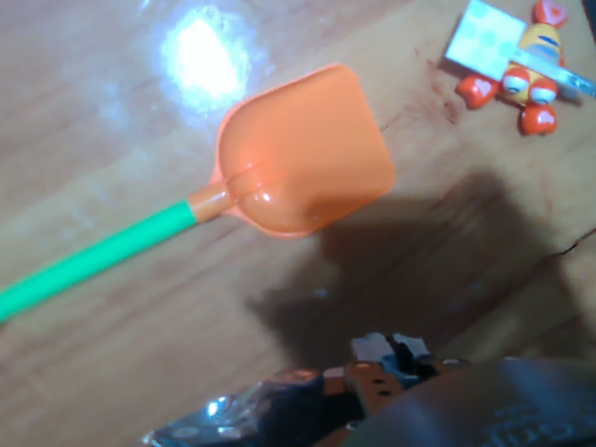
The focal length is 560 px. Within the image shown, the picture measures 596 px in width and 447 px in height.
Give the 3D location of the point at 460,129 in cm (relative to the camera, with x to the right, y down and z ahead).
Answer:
(12.0, -6.9, 42.0)

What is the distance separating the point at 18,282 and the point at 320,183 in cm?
22.3

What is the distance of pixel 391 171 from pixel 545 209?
14.1 centimetres

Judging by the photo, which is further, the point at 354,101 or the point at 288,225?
the point at 288,225

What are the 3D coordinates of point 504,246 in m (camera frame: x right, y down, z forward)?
(0.160, 0.018, 0.438)

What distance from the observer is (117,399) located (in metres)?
0.432

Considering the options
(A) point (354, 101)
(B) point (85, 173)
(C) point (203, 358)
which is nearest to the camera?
(A) point (354, 101)

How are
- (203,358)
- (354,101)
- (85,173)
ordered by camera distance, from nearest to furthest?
(354,101) → (85,173) → (203,358)

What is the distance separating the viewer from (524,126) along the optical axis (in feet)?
1.350

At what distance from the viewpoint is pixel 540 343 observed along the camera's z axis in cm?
45.4

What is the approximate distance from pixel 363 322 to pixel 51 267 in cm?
23.2

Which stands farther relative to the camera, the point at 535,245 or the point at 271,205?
the point at 535,245

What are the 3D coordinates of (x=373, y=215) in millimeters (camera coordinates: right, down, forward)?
(57, -6, 426)

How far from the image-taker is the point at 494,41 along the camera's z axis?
0.374m

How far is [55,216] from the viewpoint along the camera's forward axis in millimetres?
406

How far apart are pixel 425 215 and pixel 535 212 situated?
0.086m

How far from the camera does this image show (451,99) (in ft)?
1.364

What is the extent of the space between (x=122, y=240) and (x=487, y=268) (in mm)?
275

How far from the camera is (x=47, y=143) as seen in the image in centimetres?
39.7

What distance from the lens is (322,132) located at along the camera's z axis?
0.386m

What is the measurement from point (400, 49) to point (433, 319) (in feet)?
0.678

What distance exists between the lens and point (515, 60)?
1.243 ft

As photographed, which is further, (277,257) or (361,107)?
(277,257)
